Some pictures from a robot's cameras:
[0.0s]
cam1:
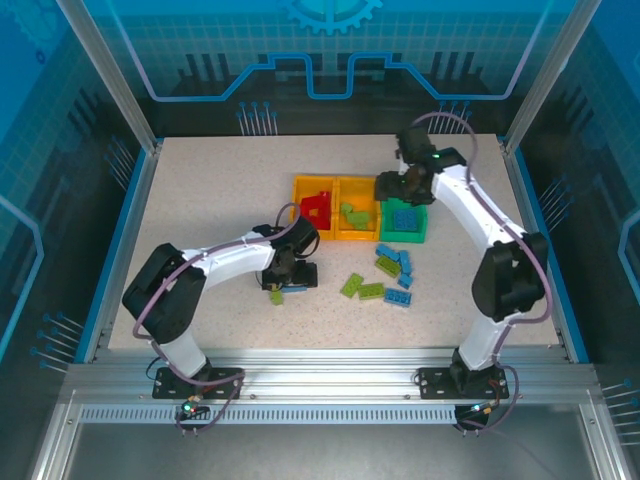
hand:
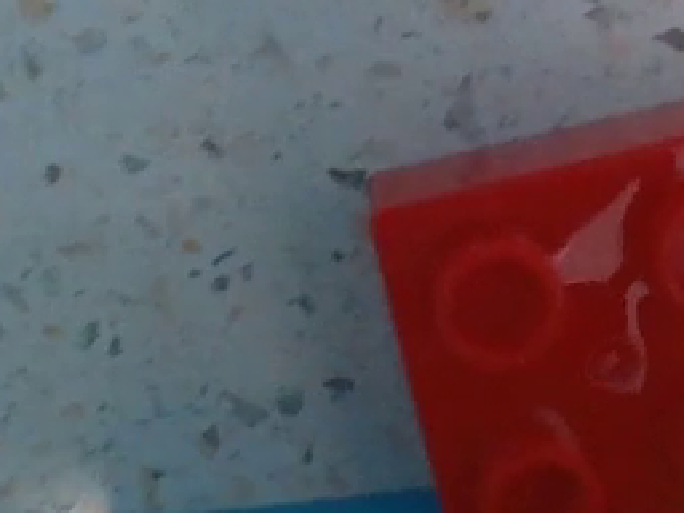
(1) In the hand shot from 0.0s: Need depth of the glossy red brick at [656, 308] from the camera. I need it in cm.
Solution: 7.9
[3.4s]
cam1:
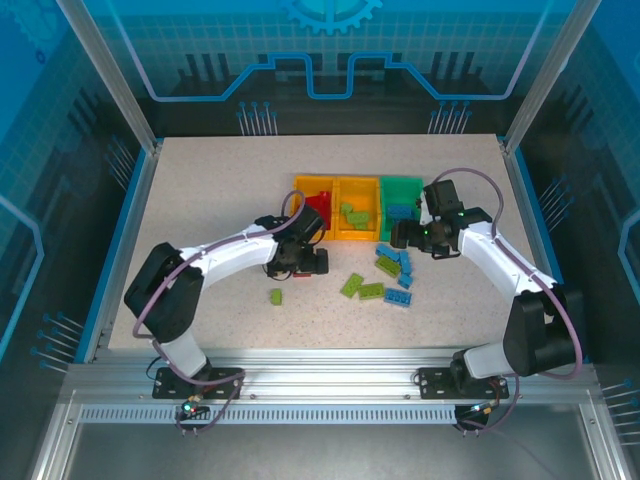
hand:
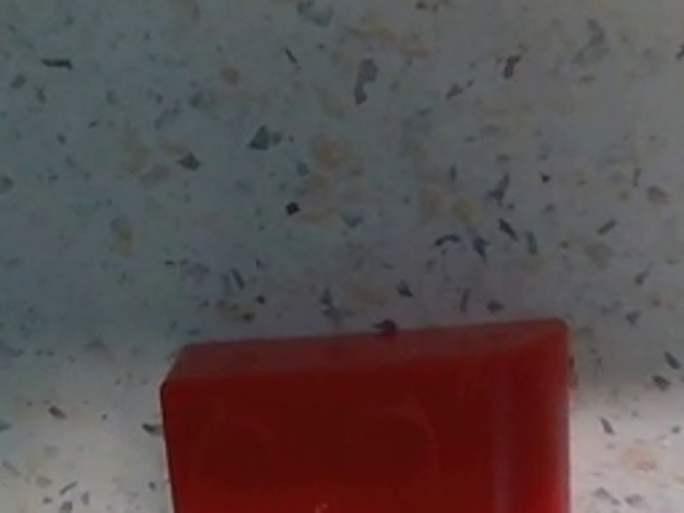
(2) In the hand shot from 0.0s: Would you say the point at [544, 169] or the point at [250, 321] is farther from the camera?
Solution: point at [250, 321]
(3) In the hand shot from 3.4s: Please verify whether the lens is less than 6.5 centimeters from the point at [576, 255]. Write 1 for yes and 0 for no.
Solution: 0
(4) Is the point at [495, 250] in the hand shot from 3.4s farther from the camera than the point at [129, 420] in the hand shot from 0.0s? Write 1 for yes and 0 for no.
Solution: 1
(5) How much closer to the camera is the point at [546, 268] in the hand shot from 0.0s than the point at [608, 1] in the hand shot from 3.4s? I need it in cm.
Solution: 4.9
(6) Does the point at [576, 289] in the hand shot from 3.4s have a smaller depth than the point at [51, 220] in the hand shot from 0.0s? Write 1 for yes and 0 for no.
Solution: 0
